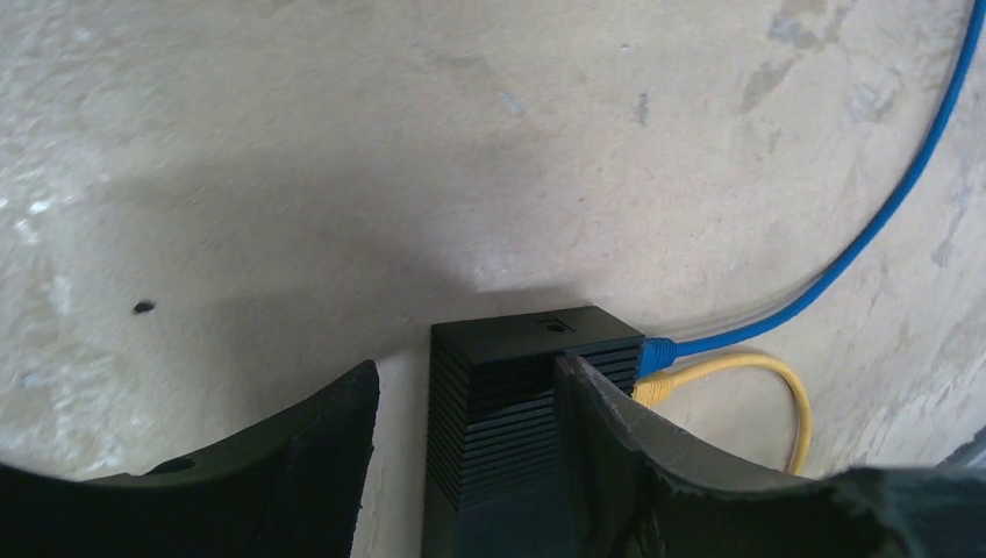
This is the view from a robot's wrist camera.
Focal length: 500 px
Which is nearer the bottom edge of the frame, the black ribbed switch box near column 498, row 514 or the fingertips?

the black ribbed switch box near column 498, row 514

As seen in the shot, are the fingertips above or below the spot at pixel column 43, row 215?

below

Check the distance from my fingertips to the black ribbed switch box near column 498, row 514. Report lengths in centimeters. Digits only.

5.0

